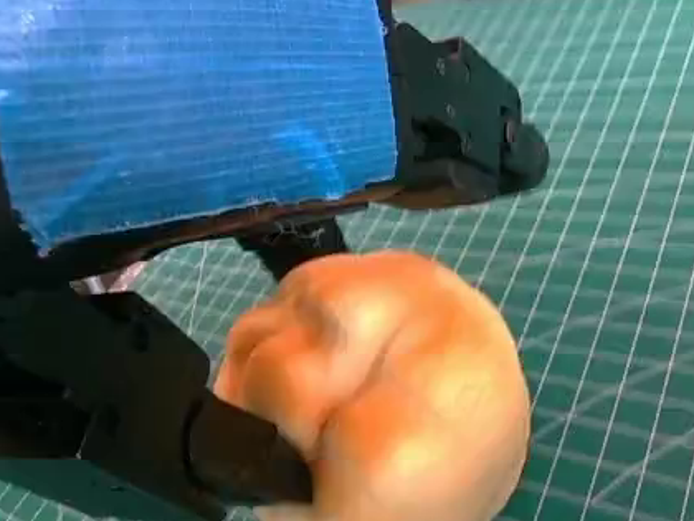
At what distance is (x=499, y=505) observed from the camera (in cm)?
13.2

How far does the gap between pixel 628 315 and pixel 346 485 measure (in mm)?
91

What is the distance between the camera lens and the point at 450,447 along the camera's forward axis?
118 millimetres

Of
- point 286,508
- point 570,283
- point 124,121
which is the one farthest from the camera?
point 570,283

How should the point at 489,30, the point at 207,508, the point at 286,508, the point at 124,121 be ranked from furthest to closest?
the point at 489,30 > the point at 286,508 > the point at 207,508 > the point at 124,121

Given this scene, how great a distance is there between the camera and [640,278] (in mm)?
170

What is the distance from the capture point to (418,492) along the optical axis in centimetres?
11.7

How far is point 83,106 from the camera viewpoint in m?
0.054

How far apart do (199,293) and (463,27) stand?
0.171 metres

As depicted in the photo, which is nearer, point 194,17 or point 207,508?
point 194,17

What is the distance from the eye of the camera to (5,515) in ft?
0.676

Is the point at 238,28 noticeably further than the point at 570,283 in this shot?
No

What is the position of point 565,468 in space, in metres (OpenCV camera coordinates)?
(0.051, 0.048, 0.143)

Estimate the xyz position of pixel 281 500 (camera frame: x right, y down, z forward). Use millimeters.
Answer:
(-12, 43, 114)

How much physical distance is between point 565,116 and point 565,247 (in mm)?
64

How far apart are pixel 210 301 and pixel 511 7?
0.189 meters

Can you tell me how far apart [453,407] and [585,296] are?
0.239ft

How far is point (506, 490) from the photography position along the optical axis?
0.133 metres

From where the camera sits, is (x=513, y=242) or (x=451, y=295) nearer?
(x=451, y=295)

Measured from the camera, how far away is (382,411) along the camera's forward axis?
0.393 feet

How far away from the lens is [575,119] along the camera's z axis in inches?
8.89

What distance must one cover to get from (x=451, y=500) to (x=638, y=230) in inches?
4.11

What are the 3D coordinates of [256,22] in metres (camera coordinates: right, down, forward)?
(-0.009, -0.023, 0.066)
